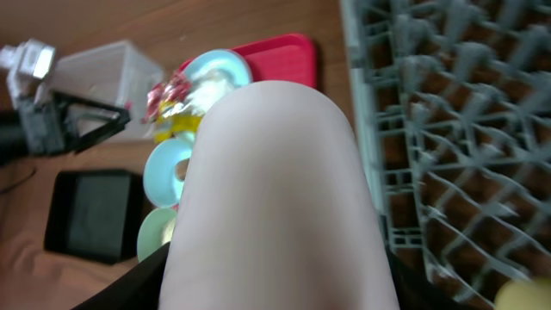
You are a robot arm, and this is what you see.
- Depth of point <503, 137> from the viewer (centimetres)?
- 30.8 centimetres
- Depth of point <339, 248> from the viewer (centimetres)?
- 6.7 centimetres
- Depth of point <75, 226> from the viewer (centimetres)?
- 64.2 centimetres
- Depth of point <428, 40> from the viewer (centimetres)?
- 37.3 centimetres
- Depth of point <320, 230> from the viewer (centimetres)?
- 6.8 centimetres
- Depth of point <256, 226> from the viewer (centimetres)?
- 6.6 centimetres
